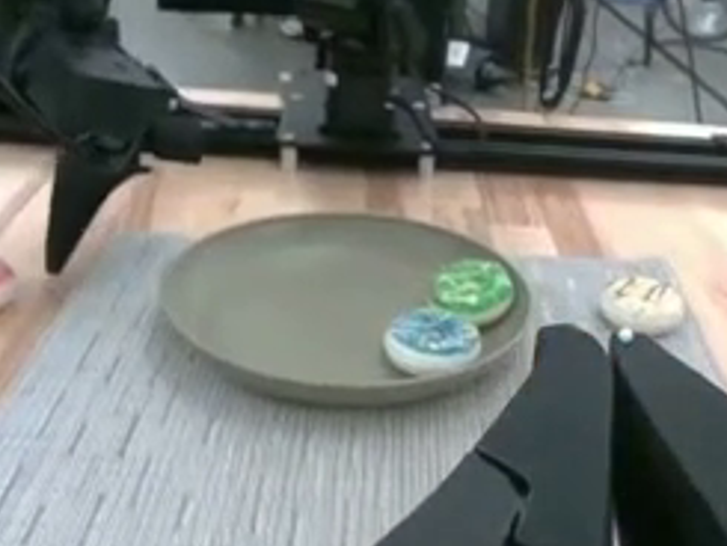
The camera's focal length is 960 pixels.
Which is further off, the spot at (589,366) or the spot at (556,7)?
Probably the spot at (556,7).

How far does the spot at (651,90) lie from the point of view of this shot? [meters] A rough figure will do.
The spot at (651,90) sits about 3.79 metres away.

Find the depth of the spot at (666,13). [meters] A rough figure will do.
Maybe 4.29 metres.

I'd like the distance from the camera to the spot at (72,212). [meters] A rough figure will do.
About 0.57 metres from the camera.

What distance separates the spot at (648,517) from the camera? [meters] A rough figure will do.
Roughly 0.08 metres from the viewpoint.

